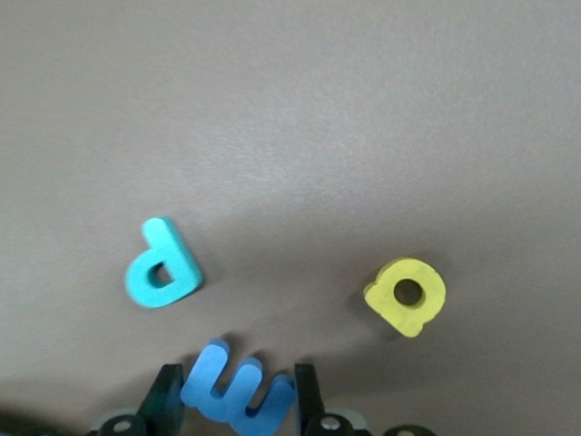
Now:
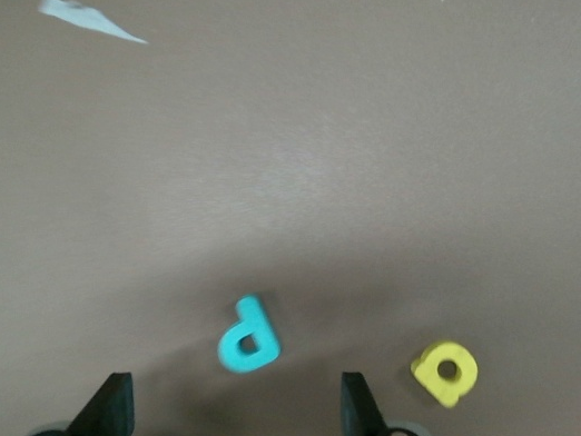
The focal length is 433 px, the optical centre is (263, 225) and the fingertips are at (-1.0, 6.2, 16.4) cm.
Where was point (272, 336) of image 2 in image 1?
[188, 266]
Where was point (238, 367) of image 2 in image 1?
[148, 301]
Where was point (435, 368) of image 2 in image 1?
[391, 291]
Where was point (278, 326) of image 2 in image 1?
[197, 253]
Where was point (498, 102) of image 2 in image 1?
out of view
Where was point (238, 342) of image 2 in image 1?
[147, 271]
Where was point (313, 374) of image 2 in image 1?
[243, 308]
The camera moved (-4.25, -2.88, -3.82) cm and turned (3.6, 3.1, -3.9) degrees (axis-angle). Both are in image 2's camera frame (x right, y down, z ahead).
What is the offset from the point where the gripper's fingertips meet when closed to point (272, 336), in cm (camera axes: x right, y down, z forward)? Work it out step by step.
Same point in image 1: (188, 266)
Lens distortion: small
With the camera's turn undone = (188, 266) rotated by (-3.6, -3.1, 3.9) degrees = (159, 288)
Parallax in x = 159 - 272 = -113 px
Pixels from centre = 159 - 263 = -104 px
Depth = (focal length · move right - pixels from centre · move ahead) / parallax = (433 · (-4.25) - (-104) · (-3.82)) / (-113) = (-1840.25 - 397.28) / (-113) = -2237.53 / (-113) = 19.8 cm
Right of the camera = (x - centre x) · depth / focal length = (272 - 263) · 19.8 / 433 = 0.4 cm
Down from the camera = (y - centre y) · depth / focal length = (336 - 225) · 19.8 / 433 = 5.1 cm
From the fingertips = (right, down, depth) - fingertips = (0.4, 5.1, 19.8) - (-1.0, 6.2, 16.4) = (1.4, -1.1, 3.4) cm
Would the fingertips close on that exact spot? no
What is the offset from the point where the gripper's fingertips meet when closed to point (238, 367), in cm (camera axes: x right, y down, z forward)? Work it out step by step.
Same point in image 1: (148, 301)
Lens distortion: small
With the camera's turn undone = (148, 301) rotated by (-3.6, -3.1, 3.9) degrees = (115, 322)
Parallax in x = 115 - 238 = -123 px
Pixels from centre = 115 - 263 = -148 px
Depth = (focal length · move right - pixels from centre · move ahead) / parallax = (433 · (-4.25) - (-148) · (-3.82)) / (-123) = (-1840.25 - 565.36) / (-123) = -2405.61 / (-123) = 19.6 cm
Right of the camera = (x - centre x) · depth / focal length = (238 - 263) · 19.6 / 433 = -1.1 cm
Down from the camera = (y - centre y) · depth / focal length = (367 - 225) · 19.6 / 433 = 6.4 cm
From the fingertips = (right, down, depth) - fingertips = (-1.1, 6.4, 19.6) - (-1.0, 6.2, 16.4) = (-0.1, 0.2, 3.2) cm
Would the fingertips close on that exact spot? no
